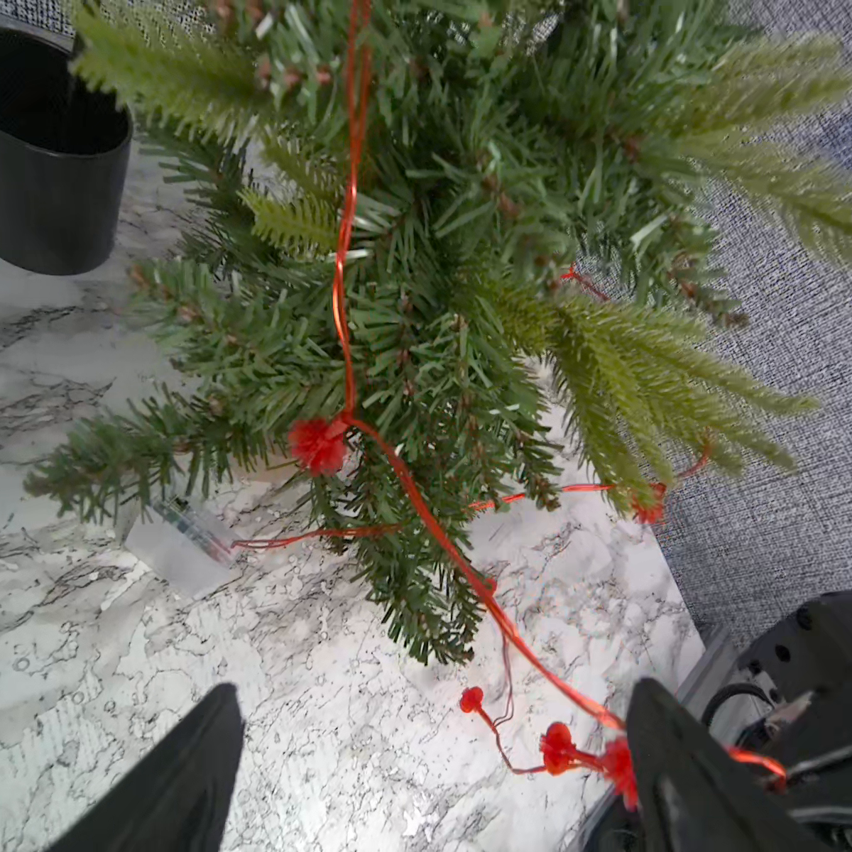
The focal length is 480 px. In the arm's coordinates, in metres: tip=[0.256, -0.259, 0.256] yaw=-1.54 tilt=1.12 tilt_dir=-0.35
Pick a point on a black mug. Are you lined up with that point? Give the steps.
Black mug: at (38, 162)
Going straight down, the gripper lands at: (156, 719)
Error right in the image: about -0.133 m
Error up in the image: about 0.231 m
Image right, in the arm's axes = (cos(yaw), sin(yaw)) = (cos(-1.54), sin(-1.54)) = (0.031, -1.000)
Image up, in the arm's axes = (-sin(yaw), cos(yaw)) = (1.000, 0.031)
Move = error right * image right + error up * image up = -0.133 * (0.031, -1.000) + 0.231 * (1.000, 0.031) = (0.227, 0.140) m
Target = tip + move = (0.256, -0.259) + (0.227, 0.140) = (0.483, -0.119) m
Distance to move = sqrt(0.227^2 + 0.140^2) = 0.267 m
Lined up (within 0.02 m)? 0.267 >= 0.02, so no
